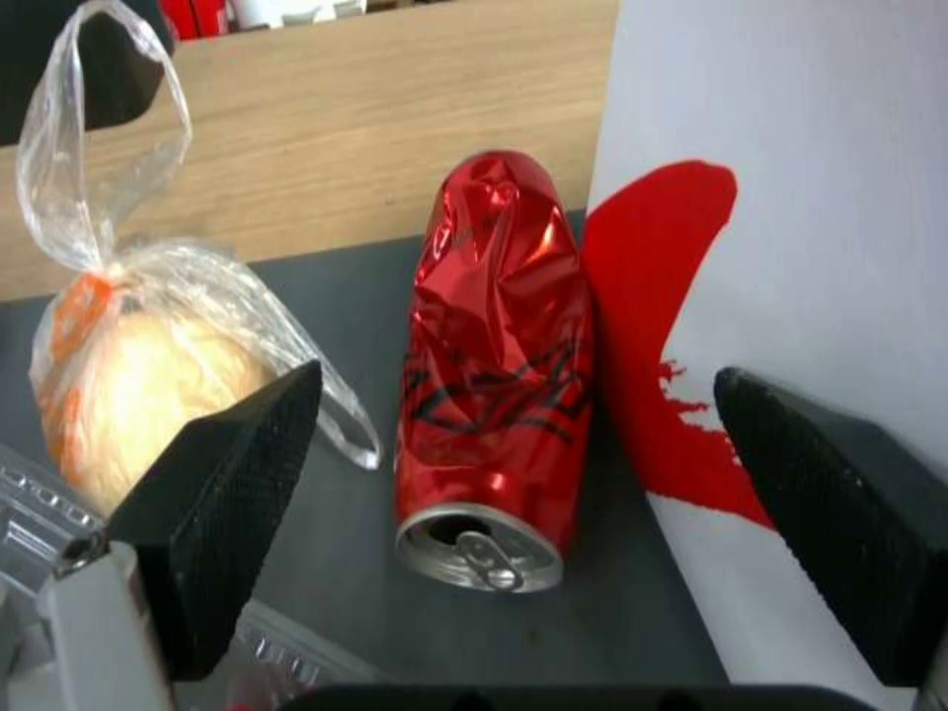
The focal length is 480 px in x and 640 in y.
Does the crushed red can surpass 3cm in width? Answer in JSON. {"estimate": true}
Along the viewing direction, how far away is the crushed red can in centimetres? Answer in JSON. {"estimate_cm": 16.5}
